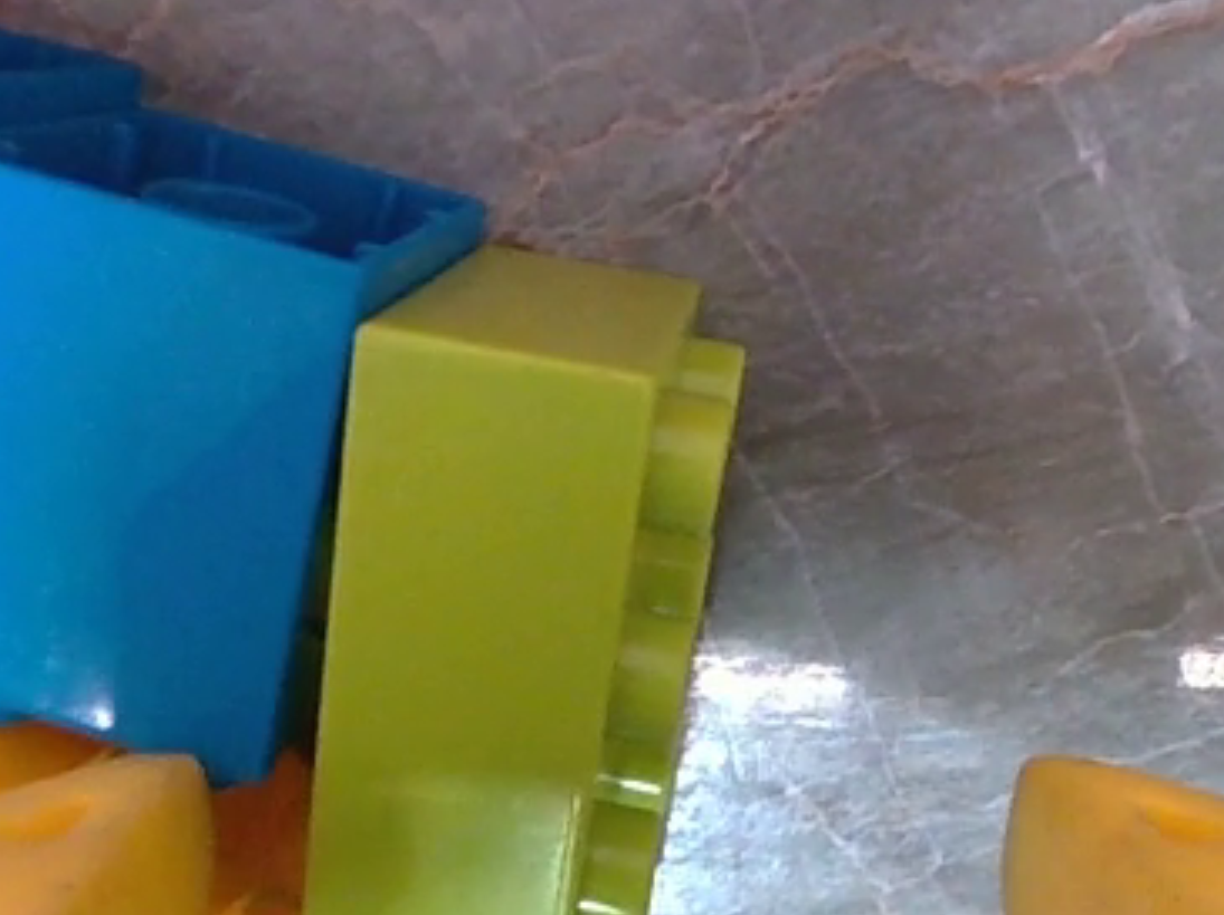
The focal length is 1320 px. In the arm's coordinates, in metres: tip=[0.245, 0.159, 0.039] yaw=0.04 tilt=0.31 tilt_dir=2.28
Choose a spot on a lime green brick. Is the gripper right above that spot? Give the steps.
Lime green brick: pixel (497, 675)
Going straight down, the gripper lands at: (616, 821)
Gap right in the image ≈ -0.006 m
Gap up in the image ≈ 0.014 m
Image right, in the arm's axes = (cos(yaw), sin(yaw)) = (cos(0.04), sin(0.04)) = (0.999, 0.040)
Image up, in the arm's axes = (-sin(yaw), cos(yaw)) = (-0.040, 0.999)
Move = gap right × image right + gap up × image up = -0.006 × (0.999, 0.040) + 0.014 × (-0.040, 0.999) = (-0.007, 0.014) m
Goal = tip + move = (0.245, 0.159) + (-0.007, 0.014) = (0.238, 0.173) m
Length of the move = √((-0.007)² + 0.014²) = 0.016 m
Lined up (within 0.02 m)? 0.016 < 0.02, so yes
